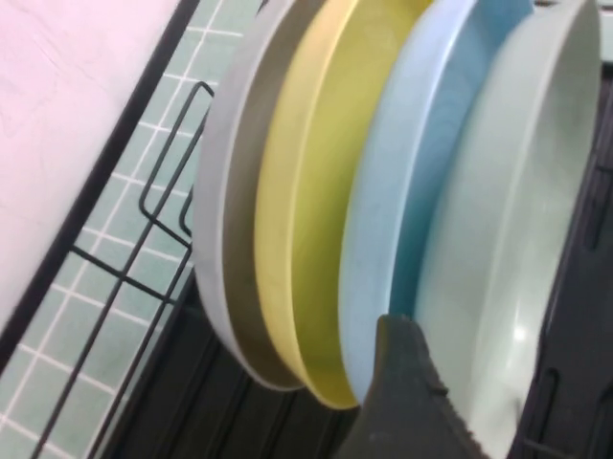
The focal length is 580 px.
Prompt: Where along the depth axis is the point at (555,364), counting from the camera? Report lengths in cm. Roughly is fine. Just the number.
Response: 30

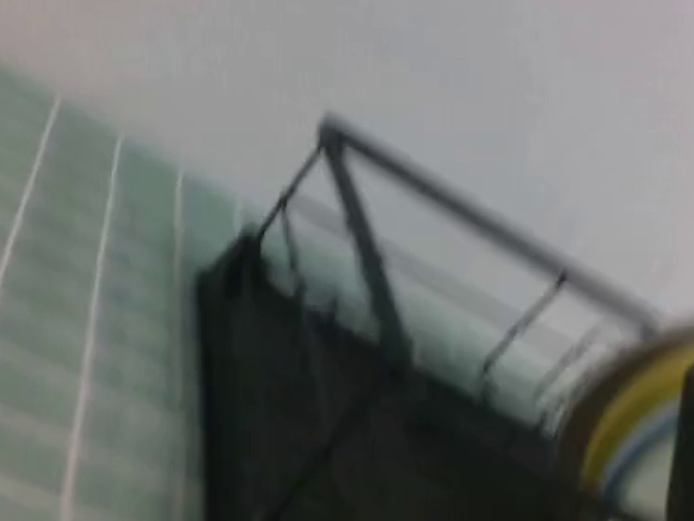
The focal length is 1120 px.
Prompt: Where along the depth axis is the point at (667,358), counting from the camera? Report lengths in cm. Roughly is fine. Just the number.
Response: 60

